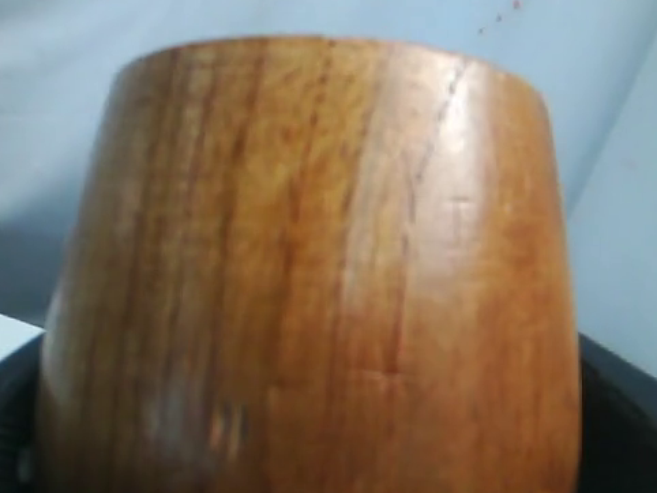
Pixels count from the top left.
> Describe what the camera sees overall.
A glossy brown object with visible wood grain fills most of the view and narrows toward the top. Behind it is a pale bluish-white background with a few small reddish specks near the top. Dark shapes show at the lower left and lower right edges.
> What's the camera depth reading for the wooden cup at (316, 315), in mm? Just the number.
70
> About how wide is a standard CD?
A standard CD is about 12 centimetres across.
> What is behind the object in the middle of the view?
A pale bluish-white surface is behind it.
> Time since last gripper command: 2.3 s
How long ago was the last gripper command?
2.3 seconds ago
